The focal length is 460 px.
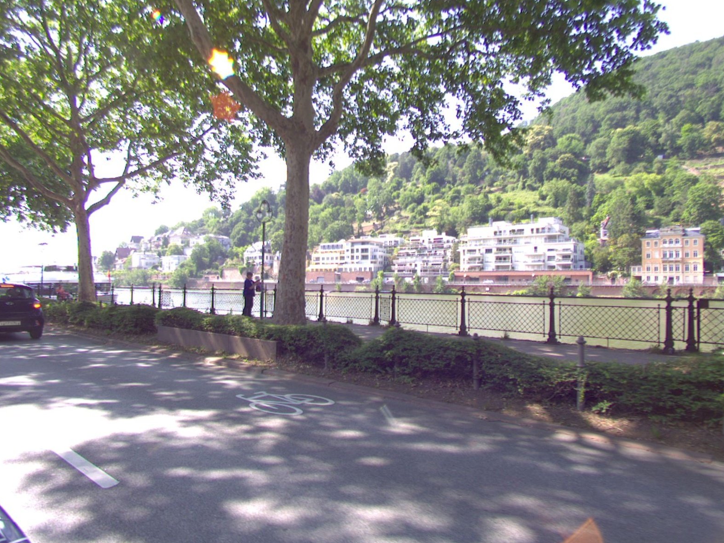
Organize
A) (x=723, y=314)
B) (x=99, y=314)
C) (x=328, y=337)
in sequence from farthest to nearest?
(x=99, y=314) > (x=723, y=314) > (x=328, y=337)

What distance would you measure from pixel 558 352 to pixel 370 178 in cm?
1202

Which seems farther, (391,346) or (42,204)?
(42,204)

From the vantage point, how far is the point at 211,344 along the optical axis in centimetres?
962

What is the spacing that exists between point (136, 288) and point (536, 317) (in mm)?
21725

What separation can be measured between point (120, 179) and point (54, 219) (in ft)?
71.7

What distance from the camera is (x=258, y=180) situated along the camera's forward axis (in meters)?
26.2

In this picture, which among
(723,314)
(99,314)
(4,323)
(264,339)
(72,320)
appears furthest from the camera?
(72,320)

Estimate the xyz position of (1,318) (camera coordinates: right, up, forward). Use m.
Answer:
(-8.58, -1.09, 10.67)

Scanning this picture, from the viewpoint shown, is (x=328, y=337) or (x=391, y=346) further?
(x=391, y=346)

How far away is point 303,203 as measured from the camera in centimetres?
1133

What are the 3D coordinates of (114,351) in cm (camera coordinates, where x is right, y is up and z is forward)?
(-555, -176, 1016)

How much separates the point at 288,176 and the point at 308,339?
517 cm

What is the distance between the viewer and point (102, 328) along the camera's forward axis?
13323mm

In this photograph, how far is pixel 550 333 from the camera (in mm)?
10963

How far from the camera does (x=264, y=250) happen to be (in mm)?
14414

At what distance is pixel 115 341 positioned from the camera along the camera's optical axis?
11.6m

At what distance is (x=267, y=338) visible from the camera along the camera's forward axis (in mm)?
8646

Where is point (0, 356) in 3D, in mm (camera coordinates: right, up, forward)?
(-7181, -1649, 8901)

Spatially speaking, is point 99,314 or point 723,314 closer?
point 723,314

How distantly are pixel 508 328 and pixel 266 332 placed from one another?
20.6 feet

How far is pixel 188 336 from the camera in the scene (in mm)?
10216

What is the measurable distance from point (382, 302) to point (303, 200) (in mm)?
4807
